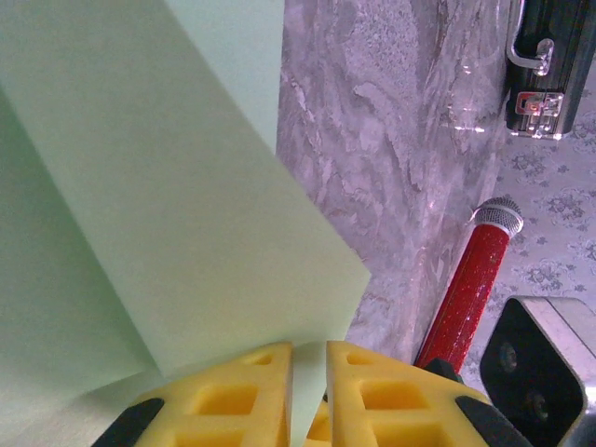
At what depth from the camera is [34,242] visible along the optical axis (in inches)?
2.49

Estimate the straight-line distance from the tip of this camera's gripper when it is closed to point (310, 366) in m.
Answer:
0.007

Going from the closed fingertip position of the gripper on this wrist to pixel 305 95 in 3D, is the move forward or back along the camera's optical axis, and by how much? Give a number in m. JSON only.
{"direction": "forward", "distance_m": 0.022}

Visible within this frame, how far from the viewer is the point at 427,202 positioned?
0.260m

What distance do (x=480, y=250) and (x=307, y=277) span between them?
14.37 inches

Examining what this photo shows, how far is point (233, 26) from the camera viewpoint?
0.277ft

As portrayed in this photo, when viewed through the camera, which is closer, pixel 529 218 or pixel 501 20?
pixel 501 20

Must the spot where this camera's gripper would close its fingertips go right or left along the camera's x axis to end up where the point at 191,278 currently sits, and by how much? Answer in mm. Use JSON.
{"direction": "left", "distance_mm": 26}

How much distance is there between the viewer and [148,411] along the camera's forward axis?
2.37 inches

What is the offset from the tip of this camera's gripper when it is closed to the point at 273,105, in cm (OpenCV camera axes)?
(-1.0, -6.8, 1.0)

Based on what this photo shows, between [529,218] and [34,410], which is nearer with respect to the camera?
[34,410]

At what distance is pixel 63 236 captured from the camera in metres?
0.068

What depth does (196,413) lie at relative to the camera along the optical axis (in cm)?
6.1

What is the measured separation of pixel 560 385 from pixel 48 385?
12.7 centimetres

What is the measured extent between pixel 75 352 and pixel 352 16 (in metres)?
0.128

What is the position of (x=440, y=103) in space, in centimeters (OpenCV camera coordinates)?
(8.6, -7.6, 22.8)

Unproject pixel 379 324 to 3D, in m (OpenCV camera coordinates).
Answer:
(0.050, 0.065, 0.238)

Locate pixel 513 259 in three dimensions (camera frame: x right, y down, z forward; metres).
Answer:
(0.351, 0.059, 0.604)

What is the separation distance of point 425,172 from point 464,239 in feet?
0.731

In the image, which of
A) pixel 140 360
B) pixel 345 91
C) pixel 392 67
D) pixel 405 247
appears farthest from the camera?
pixel 405 247

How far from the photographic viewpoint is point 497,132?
0.440 metres

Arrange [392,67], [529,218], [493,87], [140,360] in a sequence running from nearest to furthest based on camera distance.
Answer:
1. [140,360]
2. [392,67]
3. [493,87]
4. [529,218]

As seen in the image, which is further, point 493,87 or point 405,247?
point 493,87

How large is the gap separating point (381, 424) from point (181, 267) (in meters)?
0.050

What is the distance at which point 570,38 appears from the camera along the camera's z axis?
327mm

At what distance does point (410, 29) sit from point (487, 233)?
302 mm

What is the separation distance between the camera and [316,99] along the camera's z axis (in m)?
0.120
